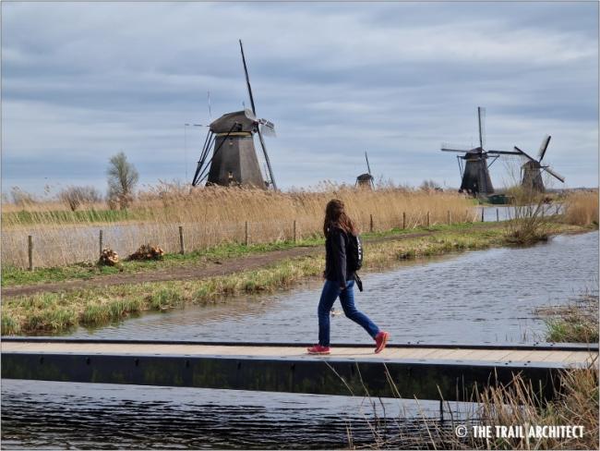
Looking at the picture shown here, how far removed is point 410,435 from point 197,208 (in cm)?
1719

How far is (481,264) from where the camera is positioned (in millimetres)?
24641

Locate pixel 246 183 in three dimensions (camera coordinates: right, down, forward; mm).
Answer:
(-2643, -2055, 41156)

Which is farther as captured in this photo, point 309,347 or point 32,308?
point 32,308

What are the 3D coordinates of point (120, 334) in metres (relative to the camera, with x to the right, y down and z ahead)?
(-2.84, 1.71, 13.30)

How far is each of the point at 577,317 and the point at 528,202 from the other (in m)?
19.9

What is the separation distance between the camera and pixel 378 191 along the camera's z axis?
113 feet

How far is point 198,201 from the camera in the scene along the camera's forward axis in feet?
80.2

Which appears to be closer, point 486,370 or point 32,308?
point 486,370

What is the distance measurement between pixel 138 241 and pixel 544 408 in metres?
16.1

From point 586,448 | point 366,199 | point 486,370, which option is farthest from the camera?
point 366,199

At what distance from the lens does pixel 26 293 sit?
1596 cm

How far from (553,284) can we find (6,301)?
1168 centimetres

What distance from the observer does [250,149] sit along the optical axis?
1654 inches

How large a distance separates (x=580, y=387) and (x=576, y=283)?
12.9m

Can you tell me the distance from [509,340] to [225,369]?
4787mm

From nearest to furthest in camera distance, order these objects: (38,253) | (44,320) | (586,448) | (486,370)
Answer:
(586,448) → (486,370) → (44,320) → (38,253)

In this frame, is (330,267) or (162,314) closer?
(330,267)

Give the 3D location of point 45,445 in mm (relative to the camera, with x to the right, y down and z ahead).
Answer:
(-2410, 2086, 7969)

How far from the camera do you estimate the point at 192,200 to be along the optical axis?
24.4 metres

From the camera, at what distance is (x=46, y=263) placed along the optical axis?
19375mm

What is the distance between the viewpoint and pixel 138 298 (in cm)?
1586

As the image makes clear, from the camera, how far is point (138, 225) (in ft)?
75.5
